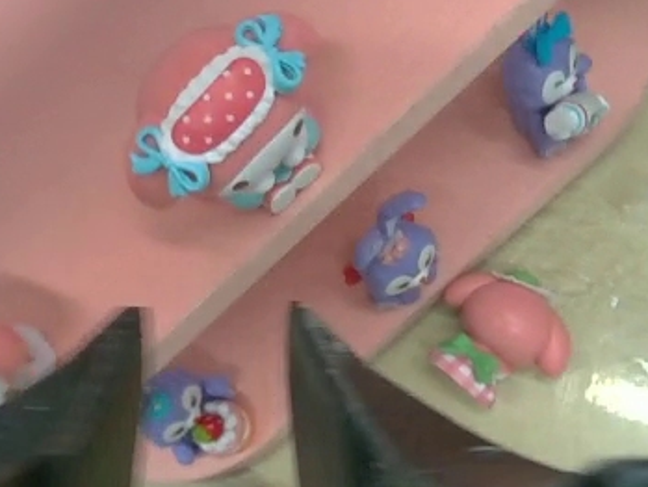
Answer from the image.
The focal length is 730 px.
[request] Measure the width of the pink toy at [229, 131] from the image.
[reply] The pink toy at [229, 131] has a width of 41 millimetres.
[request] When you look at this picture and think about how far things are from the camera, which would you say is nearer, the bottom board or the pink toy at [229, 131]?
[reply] Measured from the camera, the closer of the bottom board and the pink toy at [229, 131] is the pink toy.
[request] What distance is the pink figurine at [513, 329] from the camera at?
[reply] From the viewpoint of this photo, the pink figurine at [513, 329] is 322 millimetres away.
